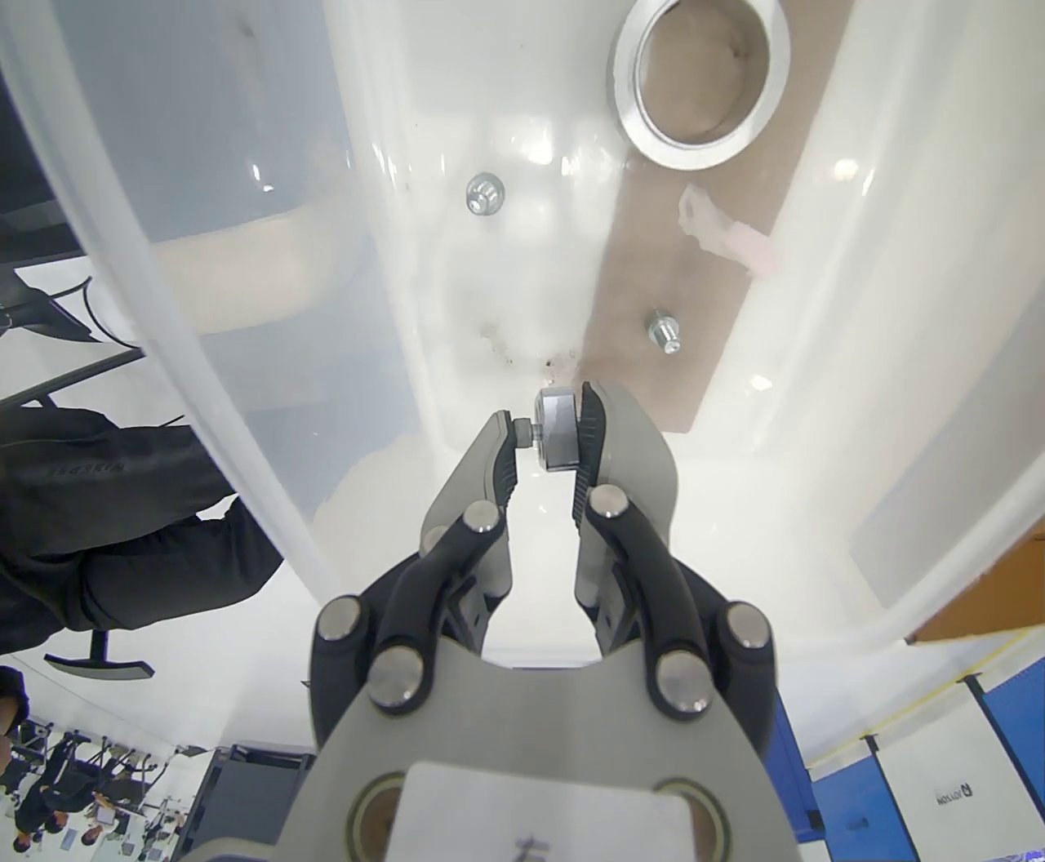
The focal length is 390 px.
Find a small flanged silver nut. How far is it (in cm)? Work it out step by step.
Position in the image: (483, 194)
Endpoints: (484, 172), (484, 215)
Size in the image = 215 − 172 = 43 px
Physical size ≈ 1.4 cm
Depth = focal length × physical size / size in the image = 390 × 1.4 / 43 = 12.7 cm
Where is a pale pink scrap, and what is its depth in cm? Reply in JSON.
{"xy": [722, 233], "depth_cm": 14.3}
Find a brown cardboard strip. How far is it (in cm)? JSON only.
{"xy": [653, 245], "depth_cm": 14.5}
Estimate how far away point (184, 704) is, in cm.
256.2
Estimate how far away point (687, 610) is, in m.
0.068
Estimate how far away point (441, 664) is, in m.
0.061
